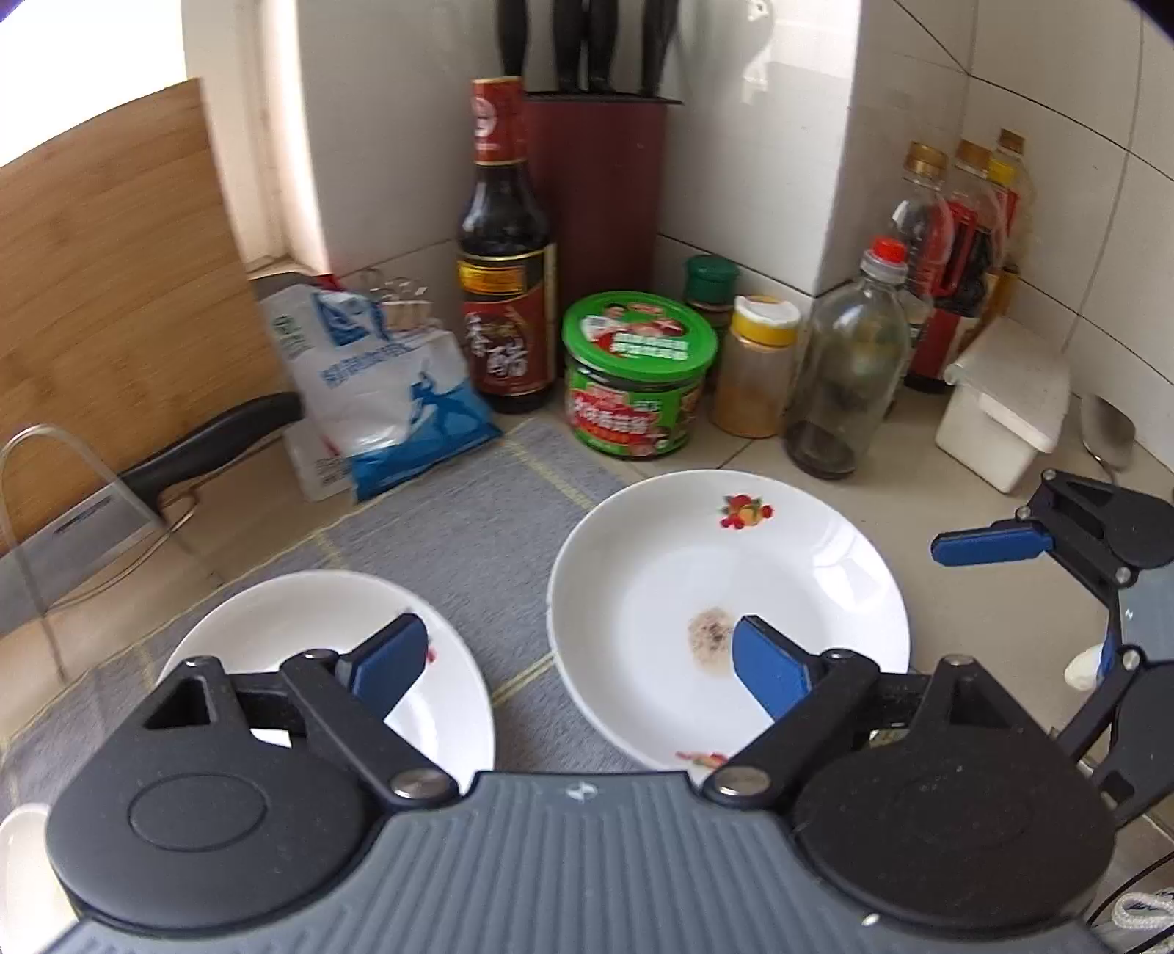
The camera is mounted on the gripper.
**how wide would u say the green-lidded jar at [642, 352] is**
3.6 inches

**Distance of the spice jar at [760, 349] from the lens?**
14.1 inches

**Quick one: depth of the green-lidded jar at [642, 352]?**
13.4 inches

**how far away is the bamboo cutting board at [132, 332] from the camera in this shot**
9.2 inches

